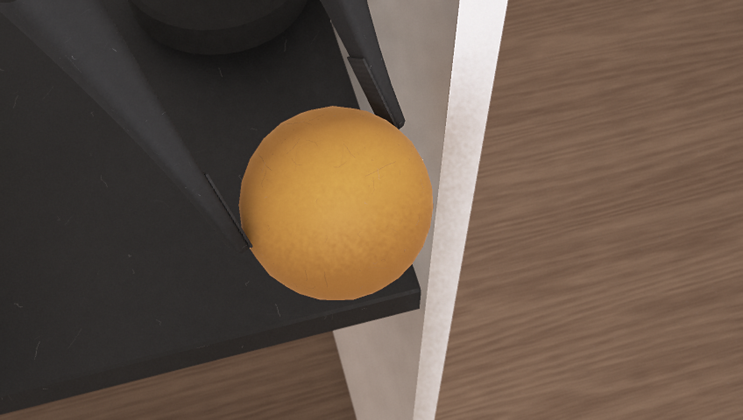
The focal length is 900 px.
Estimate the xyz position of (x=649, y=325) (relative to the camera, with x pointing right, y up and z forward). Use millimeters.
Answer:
(489, -203, 1573)

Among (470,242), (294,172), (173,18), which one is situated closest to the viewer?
(294,172)

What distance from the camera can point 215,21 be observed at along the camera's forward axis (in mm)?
650

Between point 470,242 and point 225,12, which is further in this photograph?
point 470,242

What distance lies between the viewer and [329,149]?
1.063ft

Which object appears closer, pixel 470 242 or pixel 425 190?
pixel 425 190

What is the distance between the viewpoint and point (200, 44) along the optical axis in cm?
66.4

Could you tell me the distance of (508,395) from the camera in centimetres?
150.8

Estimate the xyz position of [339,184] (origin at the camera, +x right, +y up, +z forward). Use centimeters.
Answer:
(-1.1, 0.9, 32.0)

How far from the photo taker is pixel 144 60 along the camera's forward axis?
2.219 ft

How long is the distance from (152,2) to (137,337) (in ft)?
0.834

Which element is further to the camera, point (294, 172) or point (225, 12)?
point (225, 12)

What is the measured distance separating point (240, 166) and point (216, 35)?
0.344 ft

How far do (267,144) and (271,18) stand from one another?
1.143ft

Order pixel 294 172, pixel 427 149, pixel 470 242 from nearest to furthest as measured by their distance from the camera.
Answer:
1. pixel 294 172
2. pixel 427 149
3. pixel 470 242

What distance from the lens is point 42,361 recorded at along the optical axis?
551 mm

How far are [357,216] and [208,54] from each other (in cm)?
38.9

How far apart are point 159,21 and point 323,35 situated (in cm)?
12.3

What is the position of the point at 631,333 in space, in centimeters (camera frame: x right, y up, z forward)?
(45.4, -21.7, 156.5)

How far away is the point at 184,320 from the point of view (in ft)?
1.854

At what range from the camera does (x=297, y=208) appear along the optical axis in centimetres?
32.1

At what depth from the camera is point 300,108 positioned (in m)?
0.652

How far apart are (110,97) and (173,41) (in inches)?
15.44
